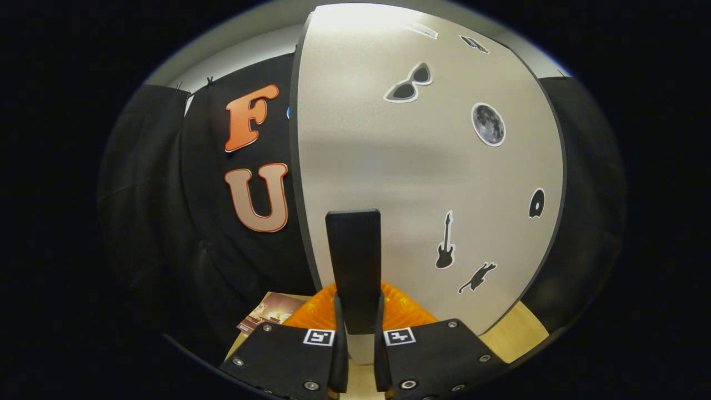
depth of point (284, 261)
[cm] approximately 64.1cm
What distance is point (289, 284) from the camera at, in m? approximately 0.641m
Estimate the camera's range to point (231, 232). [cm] approximately 65.4cm
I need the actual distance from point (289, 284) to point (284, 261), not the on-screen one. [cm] approximately 11.6cm
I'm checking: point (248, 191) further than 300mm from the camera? yes
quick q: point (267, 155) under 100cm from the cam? yes
